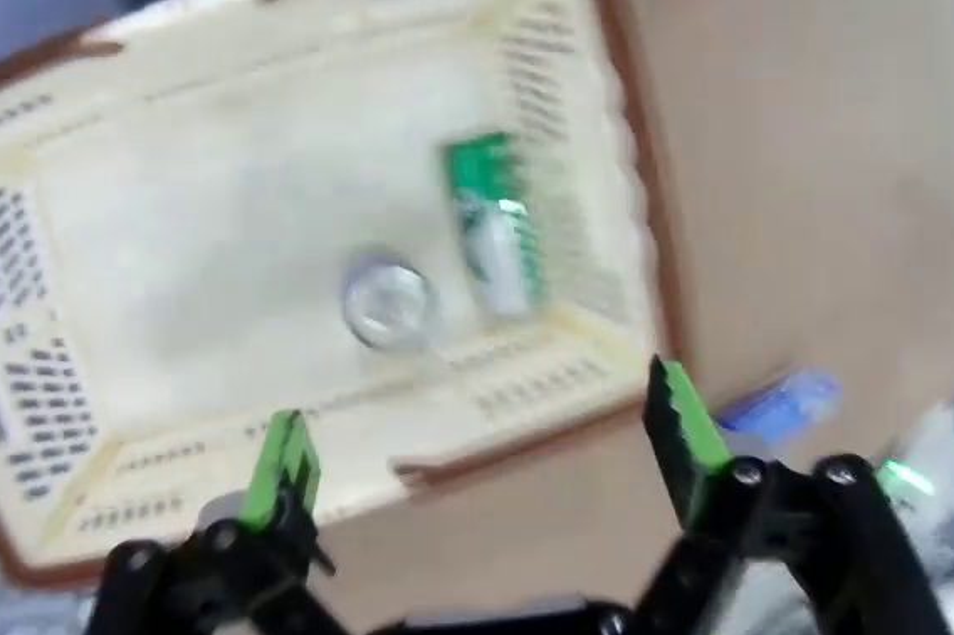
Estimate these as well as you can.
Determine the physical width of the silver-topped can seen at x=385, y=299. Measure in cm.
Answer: Approximately 4.9 cm
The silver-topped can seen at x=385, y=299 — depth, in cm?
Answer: Approximately 32.9 cm
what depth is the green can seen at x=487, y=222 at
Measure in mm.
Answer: Approximately 419 mm
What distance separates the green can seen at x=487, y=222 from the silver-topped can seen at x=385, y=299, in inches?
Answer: Approximately 4.7 in
